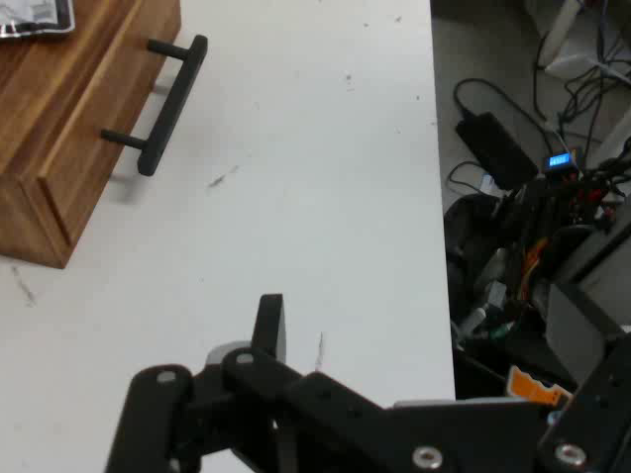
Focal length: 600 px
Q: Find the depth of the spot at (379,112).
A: Approximately 25.9 in.
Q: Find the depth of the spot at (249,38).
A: Approximately 26.9 in.
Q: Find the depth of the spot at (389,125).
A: Approximately 25.6 in.
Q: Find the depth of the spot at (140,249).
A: Approximately 20.4 in.
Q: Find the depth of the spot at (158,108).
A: Approximately 23.6 in.
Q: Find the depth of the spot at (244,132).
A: Approximately 24.0 in.
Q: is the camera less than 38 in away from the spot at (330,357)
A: yes
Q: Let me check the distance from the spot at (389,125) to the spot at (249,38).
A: approx 7.5 in
